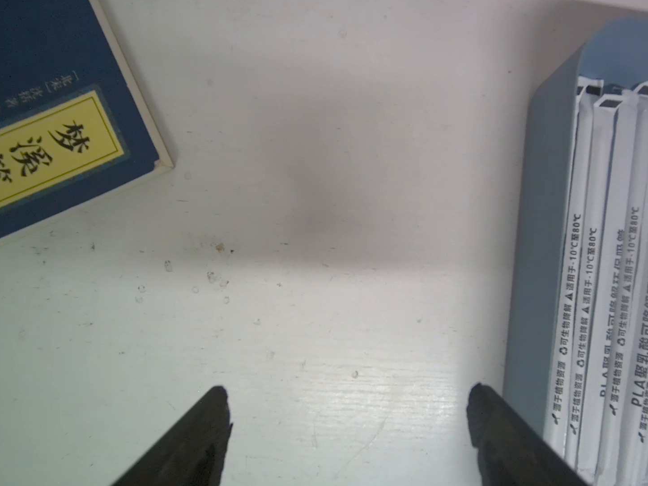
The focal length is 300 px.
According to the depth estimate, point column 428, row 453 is 17.4 centimeters from the camera.
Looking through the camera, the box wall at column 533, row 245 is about 14.7 centimeters away.
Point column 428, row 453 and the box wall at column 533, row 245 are 12.7 centimeters apart.
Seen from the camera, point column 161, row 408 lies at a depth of 17.4 centimeters.
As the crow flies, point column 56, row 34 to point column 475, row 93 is 20.8 centimeters.
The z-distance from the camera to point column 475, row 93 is 15.7 centimeters.
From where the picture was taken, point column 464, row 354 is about 16.9 centimeters away.
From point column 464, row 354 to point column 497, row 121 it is 12.7 centimeters.
